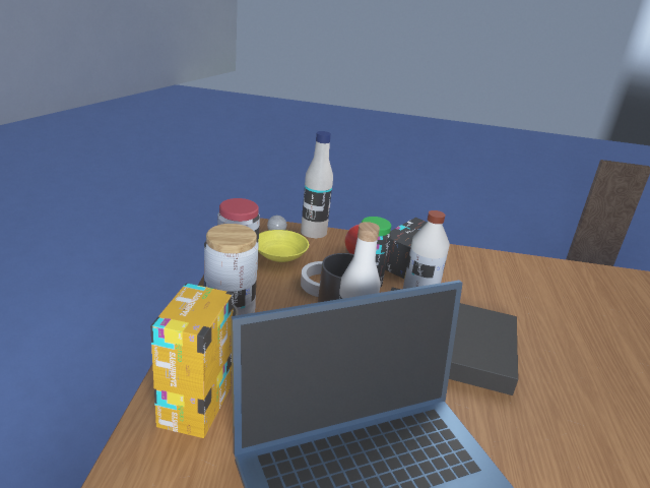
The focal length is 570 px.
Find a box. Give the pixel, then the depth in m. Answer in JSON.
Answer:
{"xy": [192, 359], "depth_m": 0.680}

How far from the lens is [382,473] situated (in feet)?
2.31

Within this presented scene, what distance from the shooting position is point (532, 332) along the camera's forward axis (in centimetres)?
102.1

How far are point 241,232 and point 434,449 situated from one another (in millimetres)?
441

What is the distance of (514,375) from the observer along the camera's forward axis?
85.9 centimetres

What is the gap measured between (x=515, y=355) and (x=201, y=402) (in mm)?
498

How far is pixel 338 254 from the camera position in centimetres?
99.4

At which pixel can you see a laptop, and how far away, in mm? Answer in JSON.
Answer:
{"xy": [353, 395], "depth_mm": 751}

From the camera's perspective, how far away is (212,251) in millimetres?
893

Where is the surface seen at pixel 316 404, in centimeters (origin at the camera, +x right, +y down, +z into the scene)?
(-1.1, 20.6, 72.9)

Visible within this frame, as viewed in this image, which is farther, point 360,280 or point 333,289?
point 333,289

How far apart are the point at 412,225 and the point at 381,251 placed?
0.595 feet

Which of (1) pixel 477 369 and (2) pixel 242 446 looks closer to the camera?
(2) pixel 242 446

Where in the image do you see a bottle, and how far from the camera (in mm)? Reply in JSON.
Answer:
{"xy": [428, 253], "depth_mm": 1003}

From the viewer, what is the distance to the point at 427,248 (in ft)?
3.28

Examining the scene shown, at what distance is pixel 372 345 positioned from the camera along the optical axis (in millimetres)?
732

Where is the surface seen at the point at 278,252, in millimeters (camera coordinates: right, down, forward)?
(-96, 18, 1179)

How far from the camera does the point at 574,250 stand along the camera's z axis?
2638 millimetres

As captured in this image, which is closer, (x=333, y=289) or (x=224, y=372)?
(x=224, y=372)

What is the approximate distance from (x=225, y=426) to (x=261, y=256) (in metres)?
0.46
